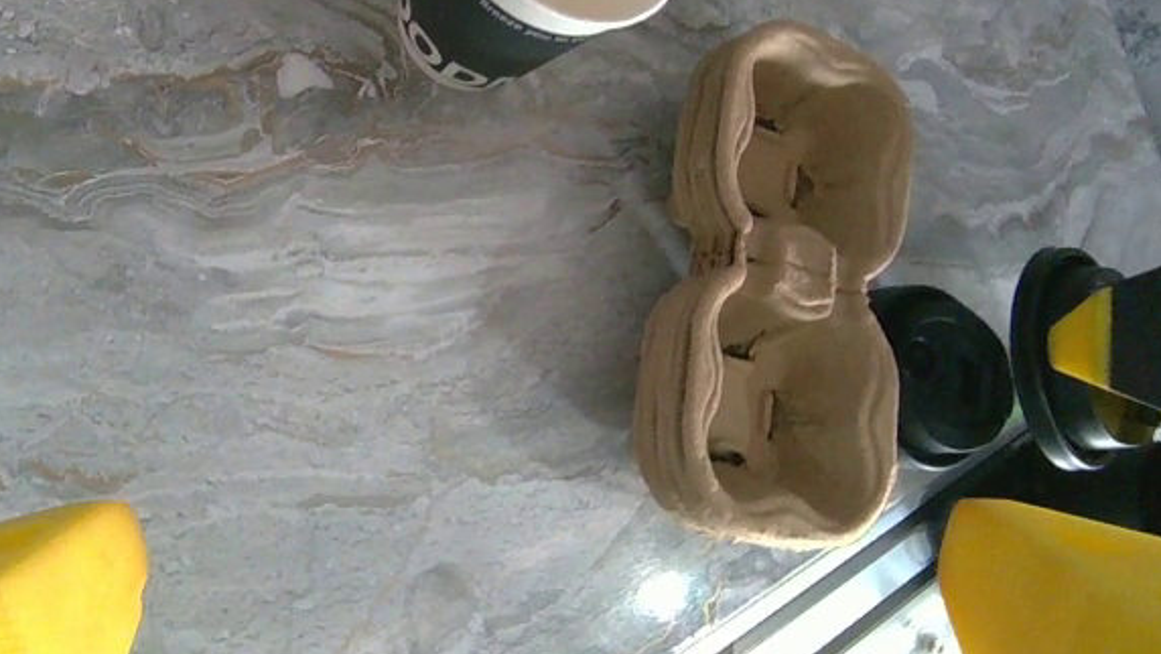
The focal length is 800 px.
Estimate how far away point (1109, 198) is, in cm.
54.5
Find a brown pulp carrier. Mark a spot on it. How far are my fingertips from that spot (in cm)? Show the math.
Where the fingertips would meet: pixel (540, 548), depth ~ 9.3 cm
Brown pulp carrier: pixel (774, 309), depth ~ 32.3 cm
Ahead = object depth - fingertip depth = 32.3 - 9.3 = 23.0 cm
Right of the fingertips ~ 9.8 cm
Down from the fingertips ~ -1.0 cm
Distance = sqrt(ahead**2 + right**2 + down**2) = sqrt(23.0**2 + 9.8**2 + (-1.0)**2) = 25.0 cm
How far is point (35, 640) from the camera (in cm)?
7.5
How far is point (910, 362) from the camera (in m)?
0.360
